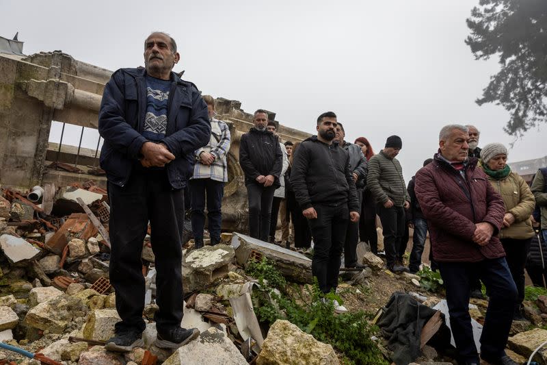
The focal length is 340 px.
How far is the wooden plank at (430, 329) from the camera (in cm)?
334.0
